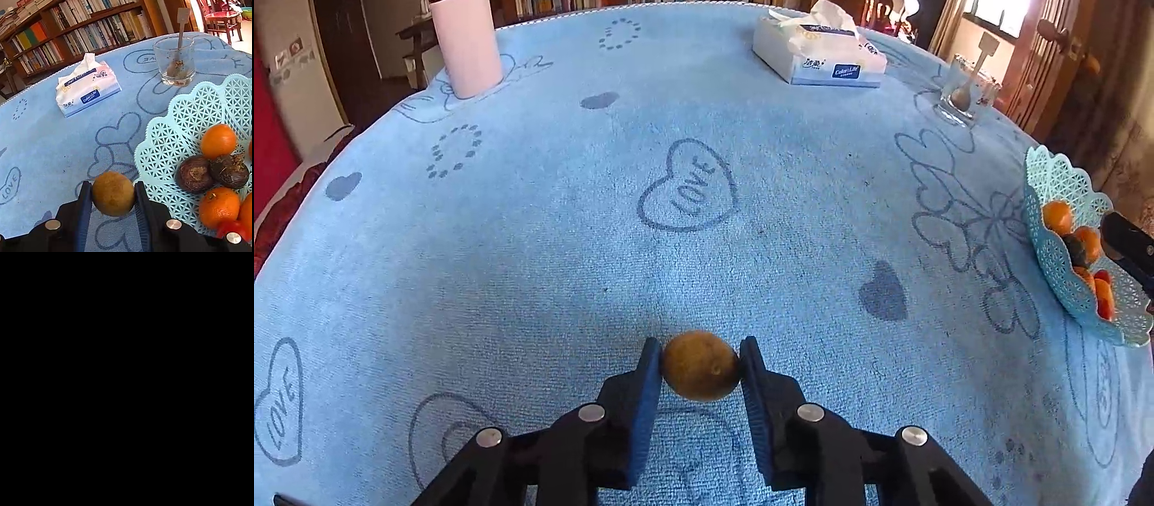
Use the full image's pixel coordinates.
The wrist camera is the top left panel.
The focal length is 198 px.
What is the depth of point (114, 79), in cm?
37.4
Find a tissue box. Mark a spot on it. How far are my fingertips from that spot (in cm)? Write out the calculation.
Where the fingertips would meet: at (113, 192), depth ≈ 12.9 cm
Tissue box: at (86, 89), depth ≈ 37.3 cm
Forward = object depth - fingertip depth = 37.3 - 12.9 = 24.4 cm
Right of the fingertips ≈ -5.0 cm
Down from the fingertips ≈ -12.9 cm
Straight-line distance = √(forward² + right² + down²) = √(24.4² + (-5.0)² + (-12.9)²) = 28.0 cm
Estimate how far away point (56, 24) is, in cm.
140.0
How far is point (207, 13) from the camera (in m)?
2.093
